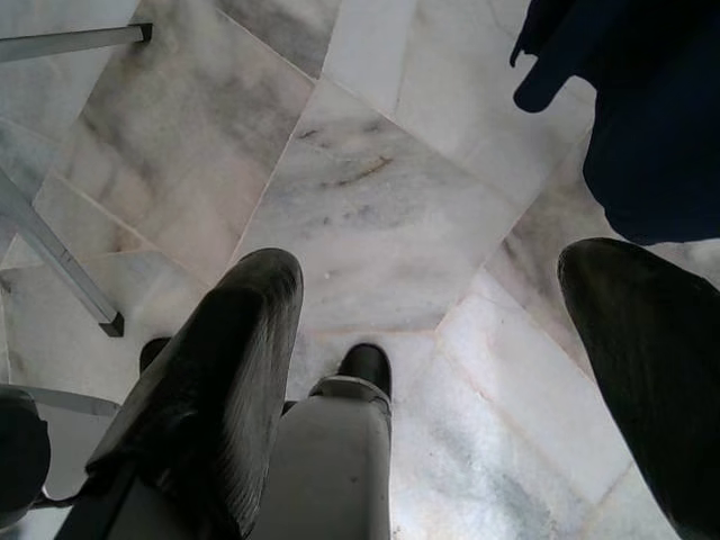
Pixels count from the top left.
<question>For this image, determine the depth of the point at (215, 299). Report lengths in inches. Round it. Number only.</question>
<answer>3</answer>
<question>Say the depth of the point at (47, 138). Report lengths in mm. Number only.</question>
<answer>687</answer>
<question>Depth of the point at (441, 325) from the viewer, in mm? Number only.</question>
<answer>626</answer>
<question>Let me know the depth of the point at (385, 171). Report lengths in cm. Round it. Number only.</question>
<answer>65</answer>
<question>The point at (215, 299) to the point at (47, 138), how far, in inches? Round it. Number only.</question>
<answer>31</answer>
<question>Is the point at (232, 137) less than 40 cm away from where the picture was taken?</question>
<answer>No</answer>
